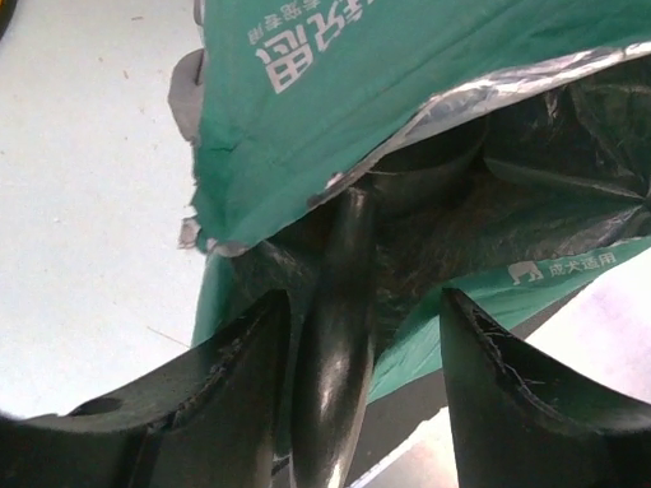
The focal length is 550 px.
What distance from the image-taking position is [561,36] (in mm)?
85

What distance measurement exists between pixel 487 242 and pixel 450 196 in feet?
0.08

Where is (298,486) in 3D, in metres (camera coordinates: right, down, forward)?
(-0.006, 0.059, 0.135)

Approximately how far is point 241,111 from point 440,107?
4.4 centimetres

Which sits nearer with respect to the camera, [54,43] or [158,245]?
[54,43]

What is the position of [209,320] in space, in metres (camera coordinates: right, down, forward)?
(-0.029, 0.019, 0.143)

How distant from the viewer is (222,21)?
0.13m

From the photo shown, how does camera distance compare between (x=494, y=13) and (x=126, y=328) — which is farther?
(x=126, y=328)

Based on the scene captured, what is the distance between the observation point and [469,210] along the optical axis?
179 mm

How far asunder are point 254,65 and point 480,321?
2.80 inches

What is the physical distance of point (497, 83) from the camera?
0.08m

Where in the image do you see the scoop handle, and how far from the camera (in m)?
(334, 357), 0.136 m

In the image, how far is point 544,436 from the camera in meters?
0.06

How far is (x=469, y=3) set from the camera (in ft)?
0.29

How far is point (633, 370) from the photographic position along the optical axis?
20.91 inches

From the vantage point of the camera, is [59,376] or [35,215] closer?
[35,215]

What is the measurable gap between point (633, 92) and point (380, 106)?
0.08 metres

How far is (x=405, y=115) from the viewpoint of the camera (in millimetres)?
88
